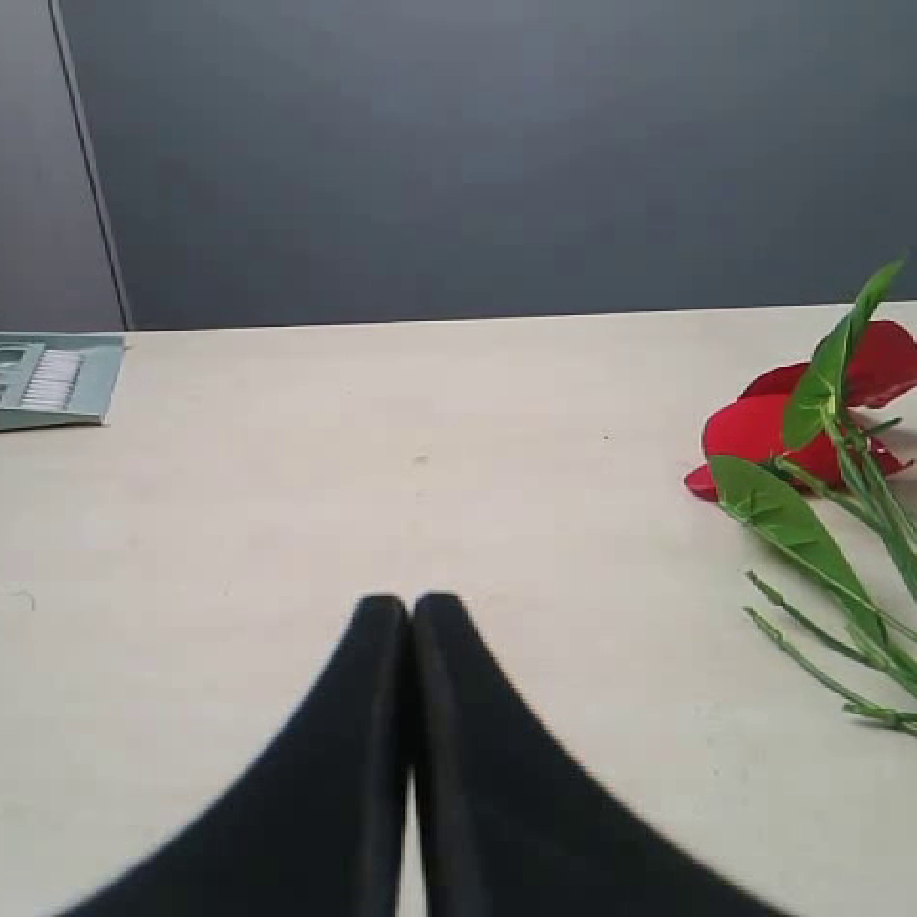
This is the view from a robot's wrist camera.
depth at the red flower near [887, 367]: 47.5cm
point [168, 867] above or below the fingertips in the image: Below
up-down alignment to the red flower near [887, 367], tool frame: Down by 7.2cm
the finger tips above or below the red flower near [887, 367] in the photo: Below
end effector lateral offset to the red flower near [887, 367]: Right by 24.3cm
